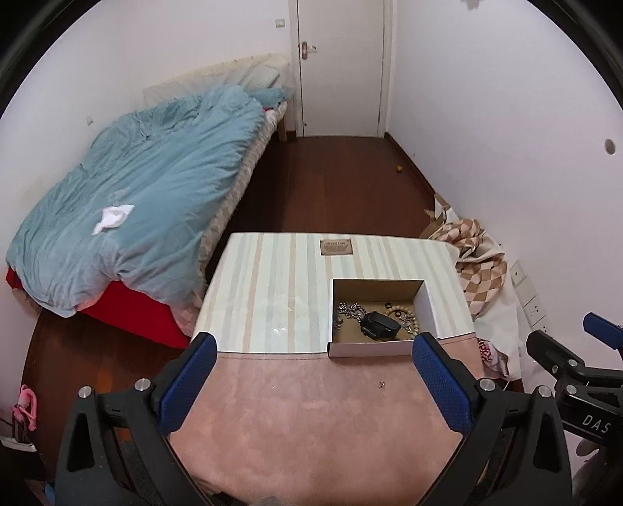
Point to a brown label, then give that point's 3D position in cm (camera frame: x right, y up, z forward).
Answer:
(337, 246), at (5.8, 4.2, 56.8)

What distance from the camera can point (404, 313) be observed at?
1.452 ft

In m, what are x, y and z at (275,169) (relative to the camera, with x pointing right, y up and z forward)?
(-0.297, 0.742, 1.763)

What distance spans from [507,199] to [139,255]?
1246 mm

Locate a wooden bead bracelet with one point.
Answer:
[405, 315]

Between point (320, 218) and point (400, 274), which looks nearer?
point (400, 274)

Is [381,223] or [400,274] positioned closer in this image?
[400,274]

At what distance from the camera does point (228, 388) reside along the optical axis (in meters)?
0.353

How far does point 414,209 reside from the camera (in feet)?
4.623

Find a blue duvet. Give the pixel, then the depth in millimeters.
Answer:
(136, 202), 452 millimeters

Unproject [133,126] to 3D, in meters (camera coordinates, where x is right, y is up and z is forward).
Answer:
(-1.414, 1.090, 1.247)

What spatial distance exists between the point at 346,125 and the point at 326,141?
317 millimetres

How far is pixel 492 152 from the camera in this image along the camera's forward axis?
0.761m

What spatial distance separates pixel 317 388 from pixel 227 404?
155mm

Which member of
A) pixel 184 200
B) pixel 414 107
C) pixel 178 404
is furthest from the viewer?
pixel 414 107

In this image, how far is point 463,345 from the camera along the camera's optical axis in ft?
1.270

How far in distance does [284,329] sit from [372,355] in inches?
6.58

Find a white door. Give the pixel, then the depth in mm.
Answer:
(341, 66), 1663 mm

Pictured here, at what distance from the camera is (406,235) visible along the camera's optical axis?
1263mm

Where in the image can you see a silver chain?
(351,310)

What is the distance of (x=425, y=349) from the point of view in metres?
0.095

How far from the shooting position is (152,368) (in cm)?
77.0
